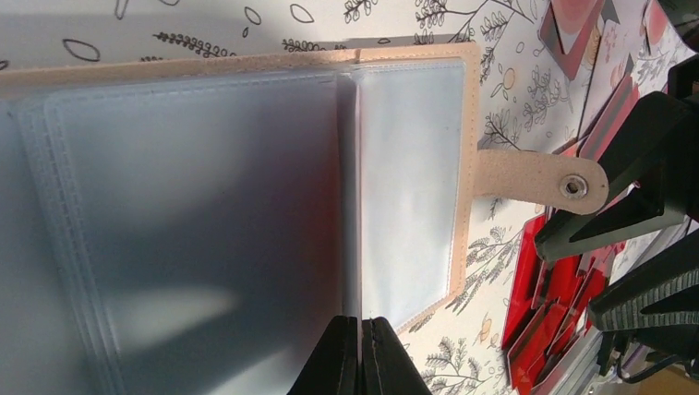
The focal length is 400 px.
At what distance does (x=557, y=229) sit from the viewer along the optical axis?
0.170m

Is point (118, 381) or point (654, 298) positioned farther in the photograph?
point (654, 298)

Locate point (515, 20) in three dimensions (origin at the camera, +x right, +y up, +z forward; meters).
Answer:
(0.067, 0.071, 0.158)

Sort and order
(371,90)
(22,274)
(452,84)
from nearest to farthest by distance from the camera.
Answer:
(22,274)
(371,90)
(452,84)

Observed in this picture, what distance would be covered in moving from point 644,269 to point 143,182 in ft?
0.503

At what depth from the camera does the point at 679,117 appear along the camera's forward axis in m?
0.150

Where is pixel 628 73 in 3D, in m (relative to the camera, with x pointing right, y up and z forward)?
(0.189, 0.084, 0.266)

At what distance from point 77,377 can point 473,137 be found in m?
0.131

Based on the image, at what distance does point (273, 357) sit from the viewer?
101 mm

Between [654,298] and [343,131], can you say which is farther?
[654,298]

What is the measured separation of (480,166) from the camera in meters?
0.154

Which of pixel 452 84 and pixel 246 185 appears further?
pixel 452 84

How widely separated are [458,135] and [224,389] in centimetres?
10.4

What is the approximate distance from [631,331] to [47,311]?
0.582 meters

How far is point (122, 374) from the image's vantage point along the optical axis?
74 mm

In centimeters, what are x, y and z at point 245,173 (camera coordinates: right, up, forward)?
(-2.1, 0.5, 8.2)

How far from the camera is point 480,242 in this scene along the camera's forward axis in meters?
0.188

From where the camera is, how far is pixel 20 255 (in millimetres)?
58

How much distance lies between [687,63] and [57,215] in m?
0.222

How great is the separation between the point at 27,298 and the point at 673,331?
0.591 meters

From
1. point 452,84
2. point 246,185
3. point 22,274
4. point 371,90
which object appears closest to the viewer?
point 22,274

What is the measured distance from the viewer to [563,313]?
0.298 m

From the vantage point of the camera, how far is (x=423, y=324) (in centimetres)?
17.4
